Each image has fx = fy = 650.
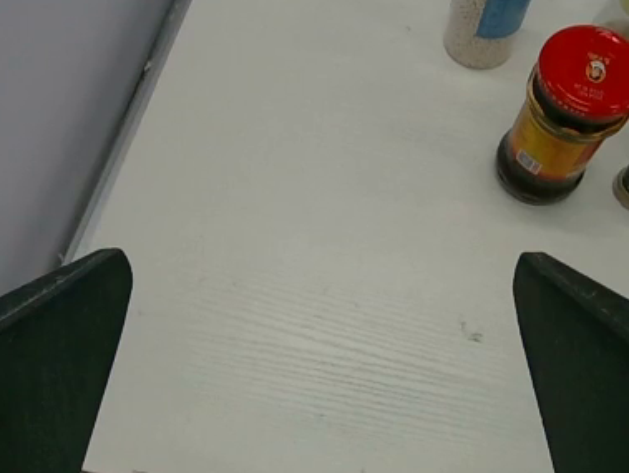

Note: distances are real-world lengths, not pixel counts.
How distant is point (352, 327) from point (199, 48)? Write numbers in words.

eleven inches

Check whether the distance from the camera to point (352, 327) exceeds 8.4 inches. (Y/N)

Y

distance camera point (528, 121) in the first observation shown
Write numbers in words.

sixteen inches

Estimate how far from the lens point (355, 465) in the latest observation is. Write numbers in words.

sixteen inches

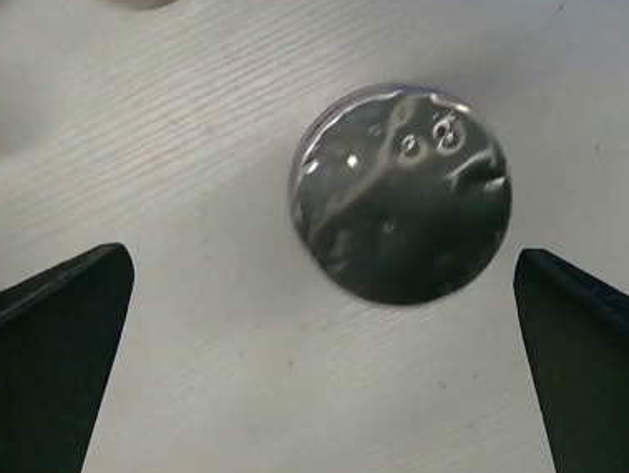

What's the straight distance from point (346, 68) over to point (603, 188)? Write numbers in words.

five inches

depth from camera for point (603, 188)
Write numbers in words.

twelve inches

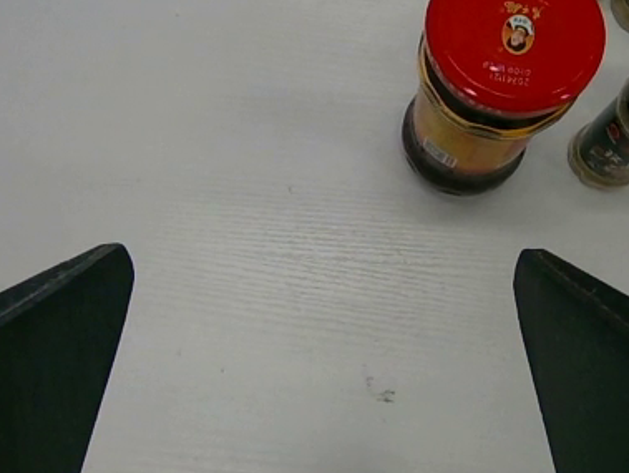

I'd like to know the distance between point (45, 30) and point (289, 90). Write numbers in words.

six inches

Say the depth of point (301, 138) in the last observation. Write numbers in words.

fourteen inches

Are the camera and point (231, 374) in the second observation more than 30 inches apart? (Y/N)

N

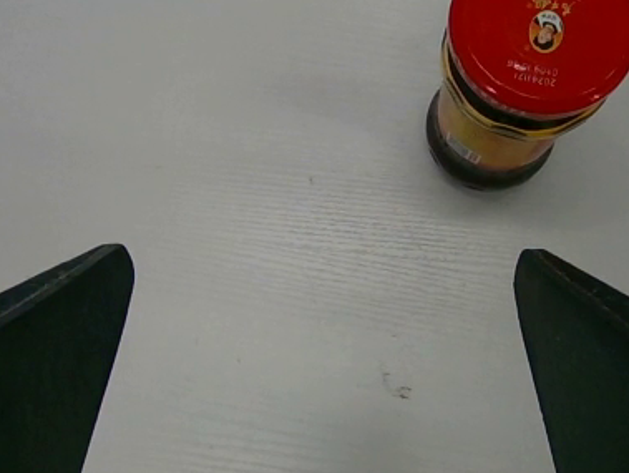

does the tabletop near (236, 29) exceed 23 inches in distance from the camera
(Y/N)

N

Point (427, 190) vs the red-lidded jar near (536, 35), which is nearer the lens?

the red-lidded jar near (536, 35)

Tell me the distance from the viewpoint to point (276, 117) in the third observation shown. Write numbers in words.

fourteen inches

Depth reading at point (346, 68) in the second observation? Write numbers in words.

twelve inches

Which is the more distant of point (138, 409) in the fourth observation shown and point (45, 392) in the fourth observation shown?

point (138, 409) in the fourth observation shown

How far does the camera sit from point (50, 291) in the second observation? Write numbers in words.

four inches

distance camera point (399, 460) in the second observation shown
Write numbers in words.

thirteen inches

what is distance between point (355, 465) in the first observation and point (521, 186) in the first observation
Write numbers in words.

nine inches

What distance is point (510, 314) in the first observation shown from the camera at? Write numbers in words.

eighteen inches

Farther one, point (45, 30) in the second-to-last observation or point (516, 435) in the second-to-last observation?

point (45, 30) in the second-to-last observation

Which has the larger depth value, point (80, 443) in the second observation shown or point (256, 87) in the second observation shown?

point (256, 87) in the second observation shown

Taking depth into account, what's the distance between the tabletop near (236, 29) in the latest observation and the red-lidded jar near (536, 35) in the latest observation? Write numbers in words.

eight inches

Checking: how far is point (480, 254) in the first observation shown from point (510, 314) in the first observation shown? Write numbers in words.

two inches

